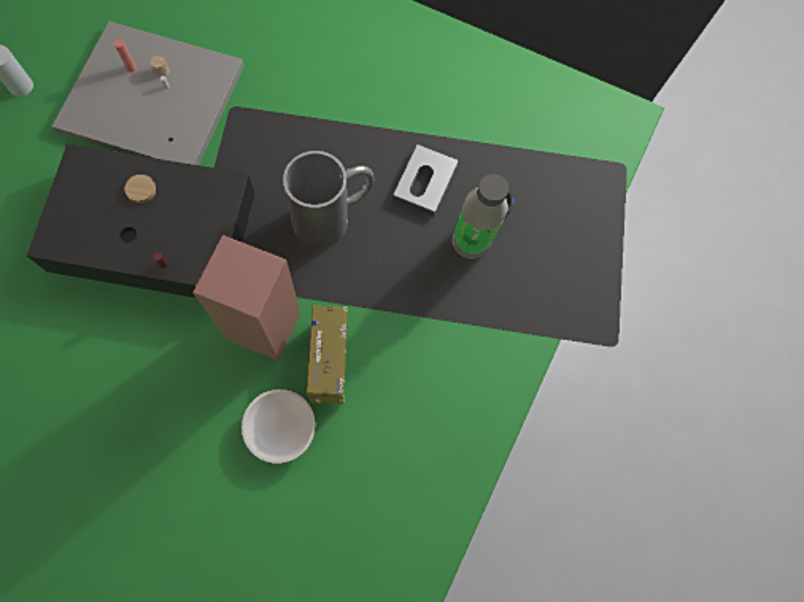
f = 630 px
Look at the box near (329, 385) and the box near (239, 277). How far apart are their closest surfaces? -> Roughly 0.019 metres.
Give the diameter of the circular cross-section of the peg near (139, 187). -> Roughly 0.033 metres.
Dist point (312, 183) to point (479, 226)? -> Roughly 0.203 metres.
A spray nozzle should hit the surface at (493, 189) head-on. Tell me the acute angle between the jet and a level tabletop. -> Roughly 89 degrees.
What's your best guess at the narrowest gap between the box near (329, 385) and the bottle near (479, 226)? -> Roughly 0.158 metres.
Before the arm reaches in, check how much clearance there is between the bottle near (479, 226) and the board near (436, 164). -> Roughly 0.031 metres.
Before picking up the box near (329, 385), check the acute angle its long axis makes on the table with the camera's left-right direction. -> Roughly 89 degrees.
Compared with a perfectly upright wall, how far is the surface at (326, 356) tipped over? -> Roughly 90 degrees.
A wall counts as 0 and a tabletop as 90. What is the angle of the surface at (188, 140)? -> Roughly 90 degrees.
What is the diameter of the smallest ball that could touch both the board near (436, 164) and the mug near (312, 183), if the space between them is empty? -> Roughly 0.036 metres.
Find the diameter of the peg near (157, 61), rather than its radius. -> Roughly 0.018 metres.
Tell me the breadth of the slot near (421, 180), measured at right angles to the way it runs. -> Roughly 0.020 metres.
